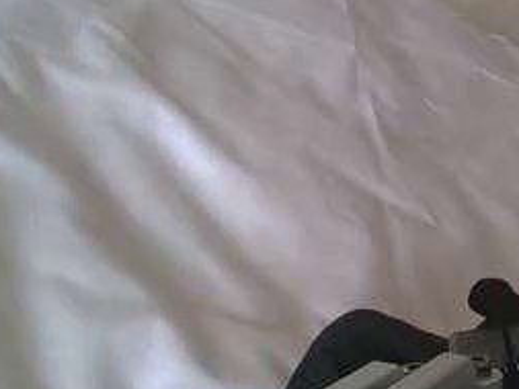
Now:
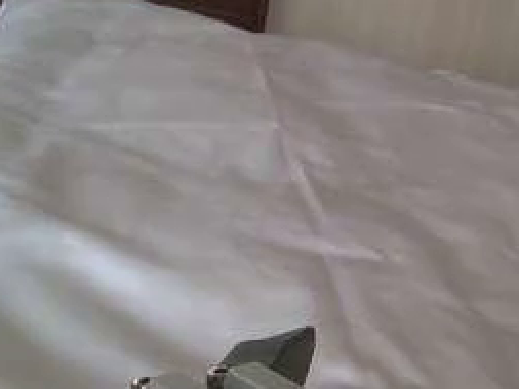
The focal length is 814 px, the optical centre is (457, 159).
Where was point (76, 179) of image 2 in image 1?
[169, 47]
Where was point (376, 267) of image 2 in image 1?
[427, 228]
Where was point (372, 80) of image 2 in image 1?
[439, 29]
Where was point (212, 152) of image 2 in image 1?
[291, 59]
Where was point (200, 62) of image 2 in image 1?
out of view
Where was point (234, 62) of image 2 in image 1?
out of view
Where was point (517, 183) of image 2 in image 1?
out of view
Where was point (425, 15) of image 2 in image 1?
out of view
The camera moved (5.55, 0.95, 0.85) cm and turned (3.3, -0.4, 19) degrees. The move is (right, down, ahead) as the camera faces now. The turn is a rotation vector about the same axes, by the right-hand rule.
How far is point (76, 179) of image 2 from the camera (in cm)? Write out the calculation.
In image 1: (169, 47)
Lens distortion: small
Corrected for the turn = (169, 47) rotated by (-3.3, 0.4, -19) degrees = (163, 192)
Disparity in x = 163 − 76 = 87 px
Pixels from centre = 163 − 457 = -294 px
Depth = (focal length × move right − pixels from centre × move ahead) / disparity = (814 × 5.55 − (-294) × 0.85) / 87 = (4517.7 − (-249.9)) / 87 = 4767.6 / 87 = 54.8 cm
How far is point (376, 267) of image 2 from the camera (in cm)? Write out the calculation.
In image 1: (427, 228)
Lens distortion: small
Corrected for the turn = (427, 228) rotated by (-3.3, 0.4, -19) degrees = (464, 280)
Disparity in x = 464 − 376 = 88 px
Pixels from centre = 464 − 457 = 7 px
Depth = (focal length × move right − pixels from centre × move ahead) / disparity = (814 × 5.55 − 7 × 0.85) / 88 = (4517.7 − 5.95) / 88 = 4511.75 / 88 = 51.3 cm
